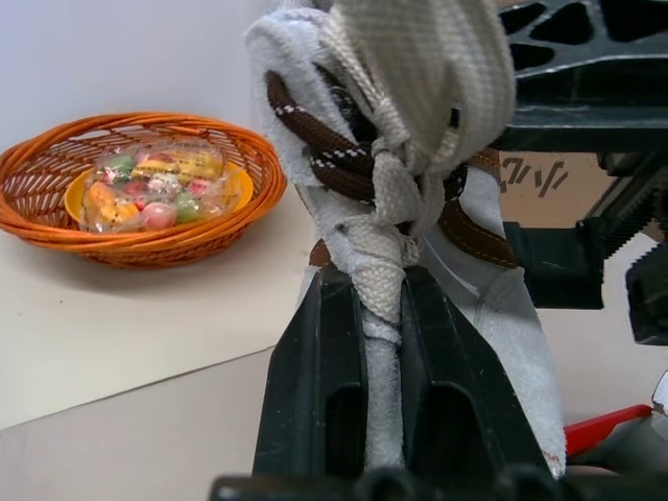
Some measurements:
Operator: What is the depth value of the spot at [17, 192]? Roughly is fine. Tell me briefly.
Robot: Roughly 38 cm from the viewpoint.
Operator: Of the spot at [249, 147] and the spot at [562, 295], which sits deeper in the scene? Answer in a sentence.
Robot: The spot at [249, 147] is further.
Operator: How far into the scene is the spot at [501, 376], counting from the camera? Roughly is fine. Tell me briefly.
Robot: Maybe 6 cm.
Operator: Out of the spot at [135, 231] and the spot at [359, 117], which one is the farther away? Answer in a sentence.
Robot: That's the spot at [135, 231].
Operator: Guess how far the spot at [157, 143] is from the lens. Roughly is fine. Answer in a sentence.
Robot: That's 48 cm.
